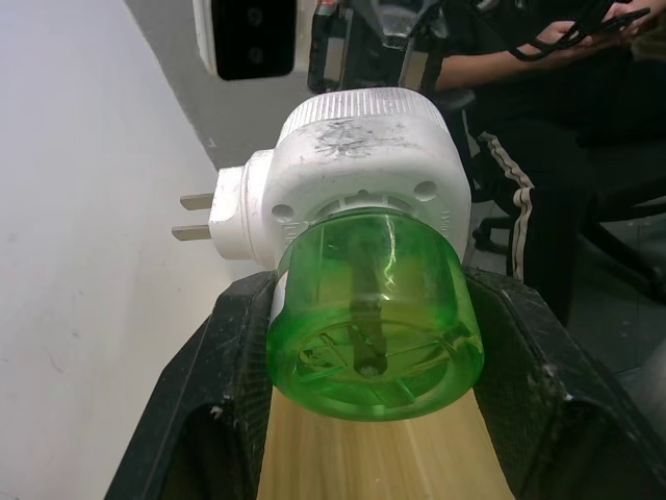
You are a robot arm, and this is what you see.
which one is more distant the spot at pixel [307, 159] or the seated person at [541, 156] The seated person at [541, 156].
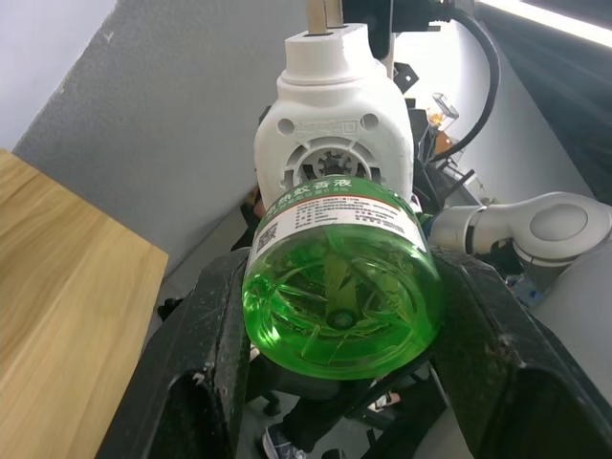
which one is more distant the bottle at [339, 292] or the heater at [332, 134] The heater.
